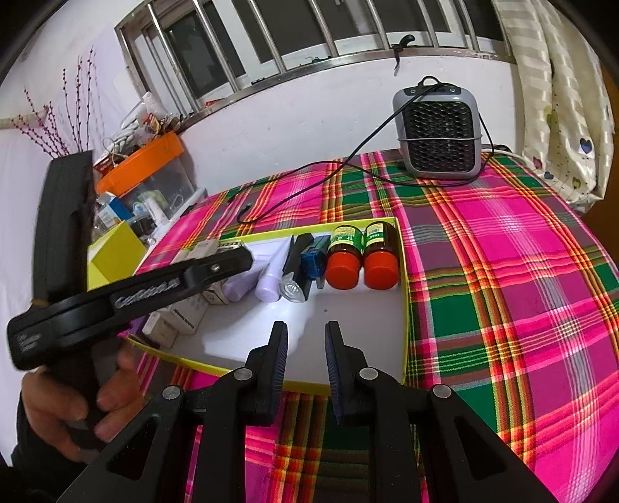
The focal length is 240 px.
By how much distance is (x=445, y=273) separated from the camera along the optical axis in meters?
0.182

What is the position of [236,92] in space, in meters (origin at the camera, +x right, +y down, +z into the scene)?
(-0.195, -0.472, 0.504)

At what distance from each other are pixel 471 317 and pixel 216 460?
7.10 inches

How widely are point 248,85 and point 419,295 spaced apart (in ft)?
2.322

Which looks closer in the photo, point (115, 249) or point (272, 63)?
point (115, 249)

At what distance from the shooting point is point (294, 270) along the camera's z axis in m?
0.200

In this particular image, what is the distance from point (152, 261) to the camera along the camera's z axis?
0.411m

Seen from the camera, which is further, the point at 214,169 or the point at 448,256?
the point at 214,169

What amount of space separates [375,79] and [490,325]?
605 millimetres

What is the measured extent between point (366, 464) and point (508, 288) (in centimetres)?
17.0

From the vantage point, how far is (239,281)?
22.6 centimetres

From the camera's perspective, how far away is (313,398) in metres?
0.148

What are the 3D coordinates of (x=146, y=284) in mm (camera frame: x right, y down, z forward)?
(-72, 8, 88)

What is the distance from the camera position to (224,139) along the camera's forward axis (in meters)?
0.599

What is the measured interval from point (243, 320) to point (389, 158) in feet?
1.189

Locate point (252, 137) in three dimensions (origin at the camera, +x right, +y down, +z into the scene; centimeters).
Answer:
(-15.6, -36.3, 59.4)

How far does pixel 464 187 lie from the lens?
0.851ft

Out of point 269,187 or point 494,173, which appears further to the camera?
point 269,187

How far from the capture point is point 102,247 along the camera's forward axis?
1.125ft

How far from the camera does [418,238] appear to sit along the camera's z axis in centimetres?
22.2

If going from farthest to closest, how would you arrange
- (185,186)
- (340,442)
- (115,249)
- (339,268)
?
1. (185,186)
2. (115,249)
3. (339,268)
4. (340,442)

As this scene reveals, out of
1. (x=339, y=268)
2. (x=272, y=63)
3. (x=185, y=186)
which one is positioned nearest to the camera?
(x=339, y=268)

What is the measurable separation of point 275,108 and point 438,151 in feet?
1.527
